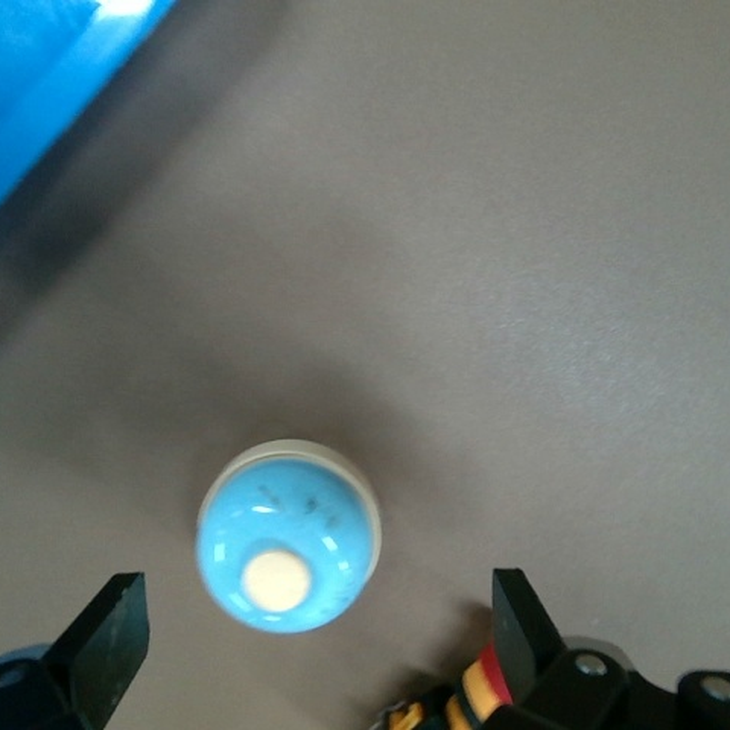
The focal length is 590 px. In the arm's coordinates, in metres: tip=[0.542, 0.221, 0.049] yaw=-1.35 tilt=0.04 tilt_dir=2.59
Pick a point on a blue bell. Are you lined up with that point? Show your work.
Blue bell: at (285, 533)
Where the gripper would land: (323, 553)
Error right in the picture ~ -0.012 m
Error up in the picture ~ 0.007 m
Picture right, in the arm's axes = (cos(yaw), sin(yaw)) = (cos(-1.35), sin(-1.35)) = (0.219, -0.976)
Picture up, in the arm's axes = (-sin(yaw), cos(yaw)) = (0.976, 0.219)
Move = error right * picture right + error up * picture up = -0.012 * (0.219, -0.976) + 0.007 * (0.976, 0.219) = (0.004, 0.013) m
Goal = tip + move = (0.542, 0.221) + (0.004, 0.013) = (0.546, 0.234) m
Length of the move = sqrt(0.004**2 + 0.013**2) = 0.014 m
Lined up (within 0.02 m)? 0.014 < 0.02, so yes
